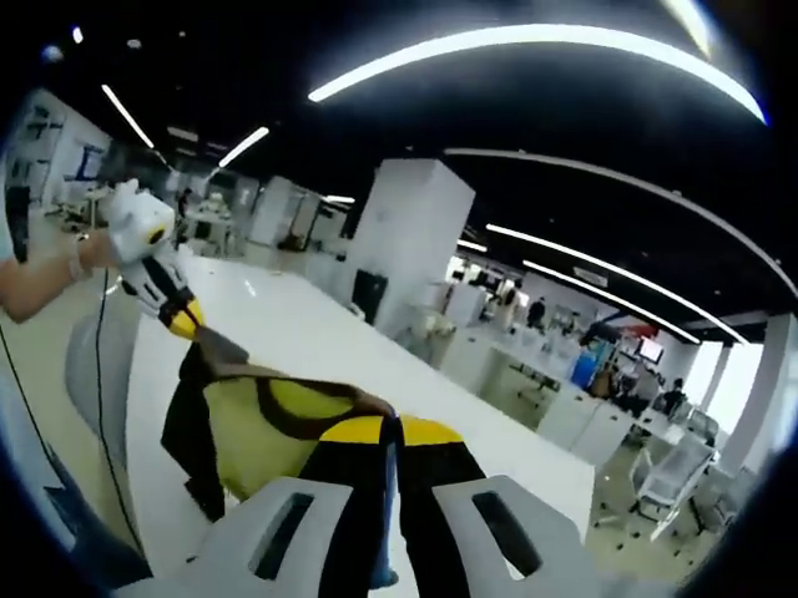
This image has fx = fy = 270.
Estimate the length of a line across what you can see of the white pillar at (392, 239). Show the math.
Actual span ≈ 136.9 cm
Endpoints: (358, 226), (448, 261)
Span in pixels = √((448 - 358)² + (261 - 226)²) = 97 px
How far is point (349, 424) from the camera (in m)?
0.10
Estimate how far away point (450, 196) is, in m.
3.31
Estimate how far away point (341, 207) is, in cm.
696.3
